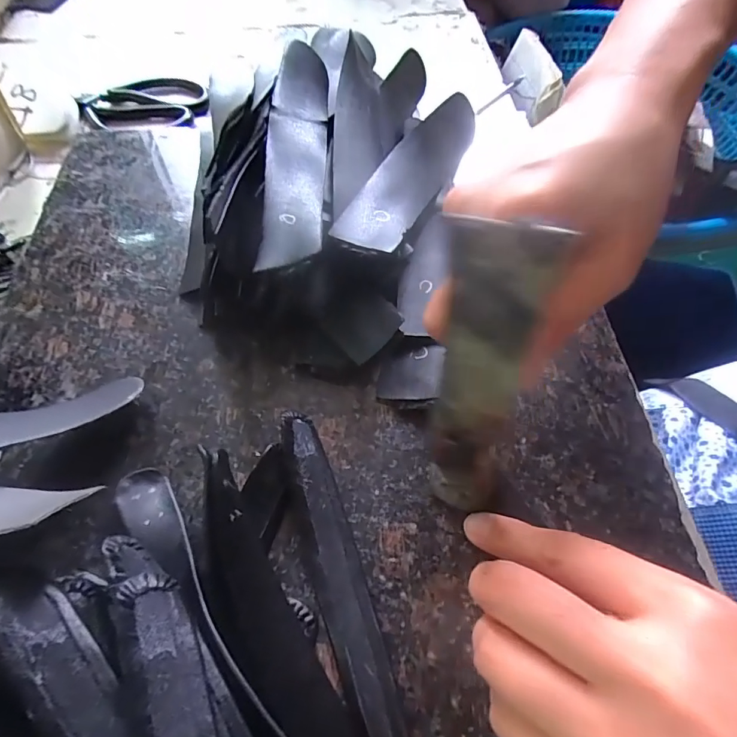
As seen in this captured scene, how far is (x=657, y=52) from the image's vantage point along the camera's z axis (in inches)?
6.96

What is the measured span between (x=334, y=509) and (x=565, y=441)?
12.0 centimetres

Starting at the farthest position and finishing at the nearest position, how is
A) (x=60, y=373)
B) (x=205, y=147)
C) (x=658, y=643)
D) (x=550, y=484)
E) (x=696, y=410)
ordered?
(x=696, y=410), (x=205, y=147), (x=60, y=373), (x=550, y=484), (x=658, y=643)

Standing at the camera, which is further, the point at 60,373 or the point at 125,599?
the point at 60,373

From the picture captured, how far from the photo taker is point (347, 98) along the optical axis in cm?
28.9

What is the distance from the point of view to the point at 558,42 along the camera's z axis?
798mm

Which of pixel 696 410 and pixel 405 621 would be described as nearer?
pixel 405 621

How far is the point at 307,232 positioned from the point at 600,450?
0.18 meters

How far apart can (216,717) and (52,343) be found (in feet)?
0.70

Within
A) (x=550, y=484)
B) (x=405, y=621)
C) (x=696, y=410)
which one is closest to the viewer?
(x=405, y=621)

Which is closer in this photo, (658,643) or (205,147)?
(658,643)

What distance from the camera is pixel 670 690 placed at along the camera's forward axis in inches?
4.56

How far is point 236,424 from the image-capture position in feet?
0.77

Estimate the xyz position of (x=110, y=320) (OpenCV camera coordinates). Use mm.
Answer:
(-152, -28, 267)

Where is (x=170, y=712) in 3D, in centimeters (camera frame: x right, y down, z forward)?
(-6.2, 10.9, 14.3)

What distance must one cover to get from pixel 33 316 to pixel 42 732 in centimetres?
21.6

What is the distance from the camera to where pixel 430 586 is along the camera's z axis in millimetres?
196

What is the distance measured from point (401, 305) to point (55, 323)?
20.2 centimetres

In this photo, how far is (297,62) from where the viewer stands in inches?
11.58

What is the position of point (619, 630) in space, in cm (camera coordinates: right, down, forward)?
(7.2, 7.5, 13.0)

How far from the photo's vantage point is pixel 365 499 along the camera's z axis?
0.705ft

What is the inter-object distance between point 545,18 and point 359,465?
90.8 cm

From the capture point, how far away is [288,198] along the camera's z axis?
0.785 feet
